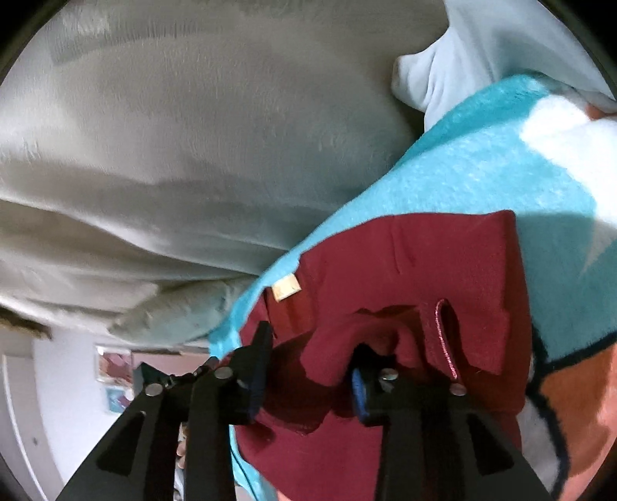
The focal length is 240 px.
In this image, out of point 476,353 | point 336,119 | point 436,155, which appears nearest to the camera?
point 476,353

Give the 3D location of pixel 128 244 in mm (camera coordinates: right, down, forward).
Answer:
(-276, -33, 297)

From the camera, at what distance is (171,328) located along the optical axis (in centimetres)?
42.3

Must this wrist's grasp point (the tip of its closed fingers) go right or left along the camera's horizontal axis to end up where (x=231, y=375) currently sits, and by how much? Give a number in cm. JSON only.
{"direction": "left", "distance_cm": 2.8}

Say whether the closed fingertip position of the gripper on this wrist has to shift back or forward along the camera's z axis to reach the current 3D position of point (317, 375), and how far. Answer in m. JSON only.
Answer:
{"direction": "back", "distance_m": 0.044}

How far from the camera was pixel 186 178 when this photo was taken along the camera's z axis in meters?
0.188

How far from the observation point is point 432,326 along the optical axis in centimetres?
10.0

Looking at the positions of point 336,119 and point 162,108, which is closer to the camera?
point 162,108

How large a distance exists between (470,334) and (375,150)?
18.3 cm

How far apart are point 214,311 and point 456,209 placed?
0.490m

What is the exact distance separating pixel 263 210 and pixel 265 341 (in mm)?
198

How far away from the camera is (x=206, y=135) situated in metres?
0.150

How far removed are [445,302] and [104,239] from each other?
40.3 cm

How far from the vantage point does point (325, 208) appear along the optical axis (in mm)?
276

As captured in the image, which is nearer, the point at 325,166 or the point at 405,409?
the point at 405,409

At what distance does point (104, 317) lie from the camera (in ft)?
1.075

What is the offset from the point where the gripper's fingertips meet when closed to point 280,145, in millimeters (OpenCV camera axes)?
(-21, -138, 52)

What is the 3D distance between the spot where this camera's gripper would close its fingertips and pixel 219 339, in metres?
0.439

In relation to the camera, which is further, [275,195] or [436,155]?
[275,195]

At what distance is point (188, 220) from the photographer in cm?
25.2

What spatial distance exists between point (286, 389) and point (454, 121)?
16.3 centimetres

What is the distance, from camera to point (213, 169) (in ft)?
0.617

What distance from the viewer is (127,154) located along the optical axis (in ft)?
0.448

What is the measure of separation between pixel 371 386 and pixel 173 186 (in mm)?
224

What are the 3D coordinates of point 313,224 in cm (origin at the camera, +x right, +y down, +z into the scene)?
(1.2, -5.4, 30.8)

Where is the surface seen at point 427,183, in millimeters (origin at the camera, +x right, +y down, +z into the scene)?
(69, -46, 114)

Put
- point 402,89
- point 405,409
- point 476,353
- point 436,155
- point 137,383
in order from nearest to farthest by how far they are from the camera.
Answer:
point 405,409
point 476,353
point 436,155
point 402,89
point 137,383
